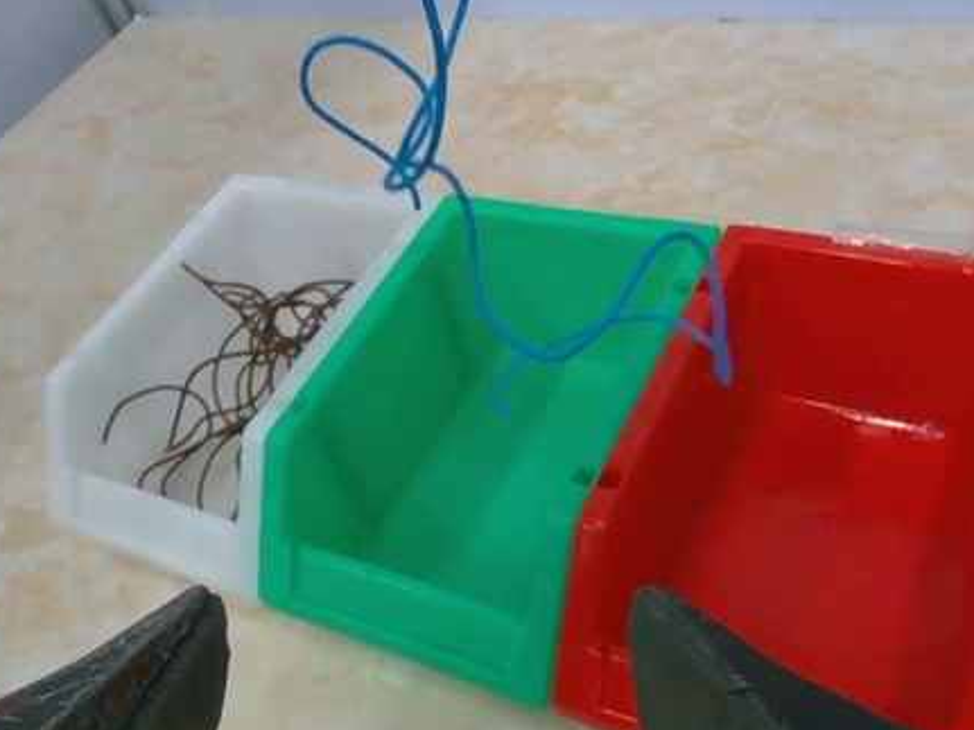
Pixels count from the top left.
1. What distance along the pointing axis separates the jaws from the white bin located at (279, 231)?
about 31.0 cm
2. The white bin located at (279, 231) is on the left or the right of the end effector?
left
